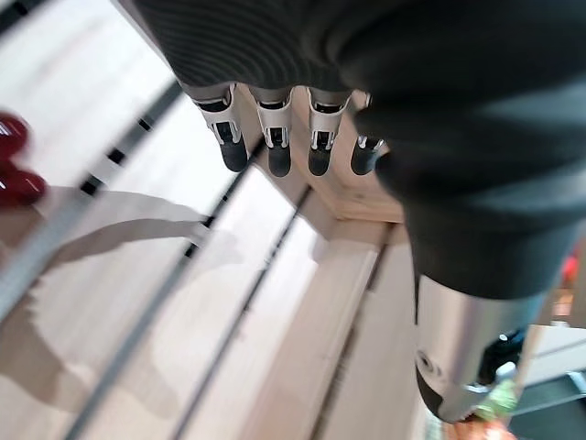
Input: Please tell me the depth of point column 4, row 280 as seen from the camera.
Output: Approximately 145 millimeters.
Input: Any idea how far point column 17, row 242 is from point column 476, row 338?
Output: Approximately 207 millimeters.
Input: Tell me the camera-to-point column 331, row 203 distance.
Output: Approximately 327 millimeters.
